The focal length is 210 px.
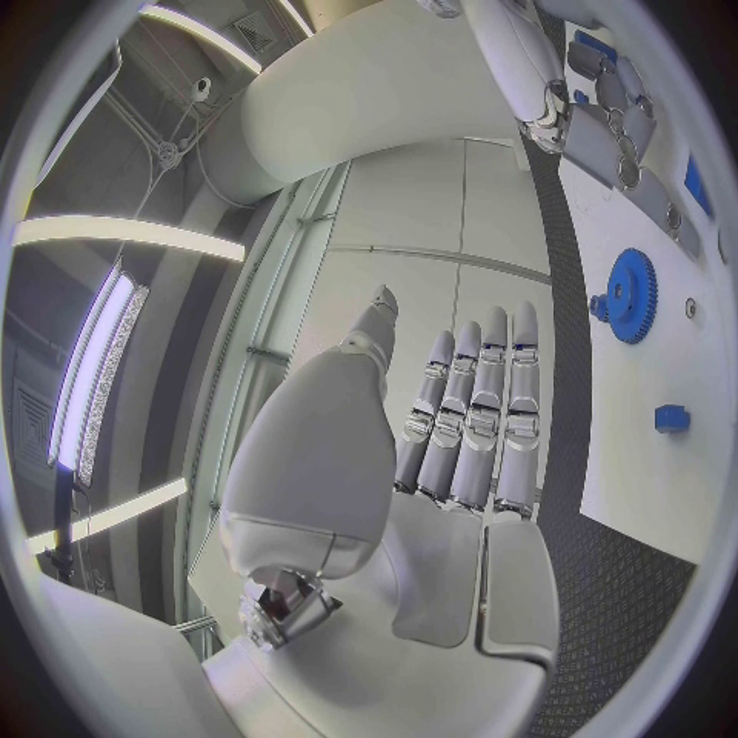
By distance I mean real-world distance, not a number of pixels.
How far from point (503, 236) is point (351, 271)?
0.869 meters

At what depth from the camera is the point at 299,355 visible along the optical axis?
1.164m

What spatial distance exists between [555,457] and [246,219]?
2736 mm

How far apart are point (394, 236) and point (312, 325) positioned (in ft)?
2.105

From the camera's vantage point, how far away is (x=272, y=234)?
1.825 m

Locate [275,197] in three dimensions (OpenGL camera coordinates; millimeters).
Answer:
(-998, 1446, -1738)

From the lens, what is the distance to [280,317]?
187.9 centimetres

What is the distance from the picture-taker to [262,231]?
168.1cm

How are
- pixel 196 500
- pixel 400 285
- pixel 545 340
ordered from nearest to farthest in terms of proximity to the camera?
pixel 545 340 → pixel 400 285 → pixel 196 500

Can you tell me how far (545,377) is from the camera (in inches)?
27.62

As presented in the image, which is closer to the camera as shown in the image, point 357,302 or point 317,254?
point 357,302

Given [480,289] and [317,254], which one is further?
[317,254]

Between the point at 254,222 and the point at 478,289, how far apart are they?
84.99 inches

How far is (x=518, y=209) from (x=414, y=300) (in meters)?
0.763

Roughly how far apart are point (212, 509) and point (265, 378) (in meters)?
1.221

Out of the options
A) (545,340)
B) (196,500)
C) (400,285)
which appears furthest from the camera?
(196,500)

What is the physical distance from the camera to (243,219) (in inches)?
71.21

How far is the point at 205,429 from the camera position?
1478 mm

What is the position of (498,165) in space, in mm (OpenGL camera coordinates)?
(813, 1069, -949)

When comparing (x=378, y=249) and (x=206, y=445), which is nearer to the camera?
(x=378, y=249)

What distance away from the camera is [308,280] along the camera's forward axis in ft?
5.989

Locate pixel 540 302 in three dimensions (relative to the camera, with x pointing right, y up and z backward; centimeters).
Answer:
(78.0, 26.2, -76.7)

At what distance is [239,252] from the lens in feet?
4.013
